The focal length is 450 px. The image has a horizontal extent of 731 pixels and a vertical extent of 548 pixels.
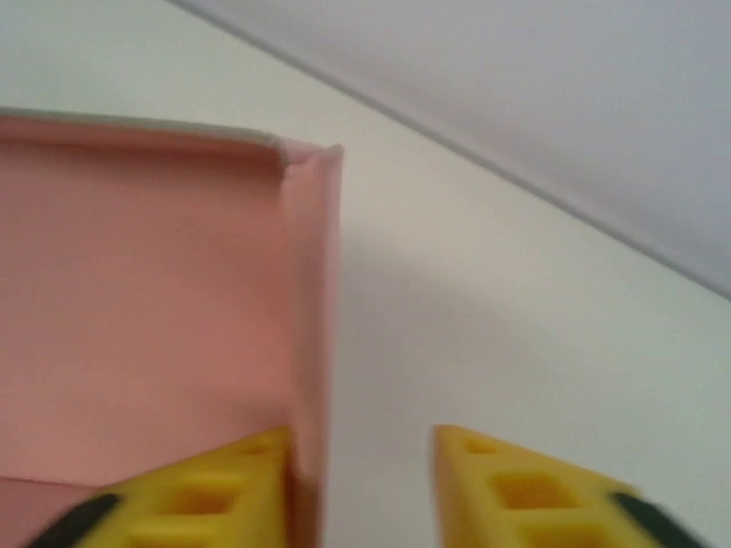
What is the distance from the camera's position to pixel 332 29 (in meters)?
0.455

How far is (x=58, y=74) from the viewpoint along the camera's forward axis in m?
0.351

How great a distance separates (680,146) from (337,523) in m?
0.399

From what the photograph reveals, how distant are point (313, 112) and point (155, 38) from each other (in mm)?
170

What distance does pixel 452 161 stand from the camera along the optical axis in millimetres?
410

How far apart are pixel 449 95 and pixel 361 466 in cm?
36.2

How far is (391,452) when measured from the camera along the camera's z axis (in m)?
0.231

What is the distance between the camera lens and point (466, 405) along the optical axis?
259mm

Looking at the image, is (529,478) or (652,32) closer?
(529,478)

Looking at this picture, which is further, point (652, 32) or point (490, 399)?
point (652, 32)

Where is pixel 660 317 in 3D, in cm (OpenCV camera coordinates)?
(23.1, 3.5, 34.8)

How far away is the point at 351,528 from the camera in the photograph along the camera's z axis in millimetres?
205

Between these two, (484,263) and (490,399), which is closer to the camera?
(490,399)

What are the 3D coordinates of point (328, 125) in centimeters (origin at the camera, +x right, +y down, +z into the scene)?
(-3.5, -13.3, 39.8)

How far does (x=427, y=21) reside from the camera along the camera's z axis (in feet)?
1.334

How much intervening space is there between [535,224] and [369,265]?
0.165 metres

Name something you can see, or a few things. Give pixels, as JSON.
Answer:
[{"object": "folded pink wall", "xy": [311, 321]}]

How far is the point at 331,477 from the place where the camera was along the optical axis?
0.710 feet
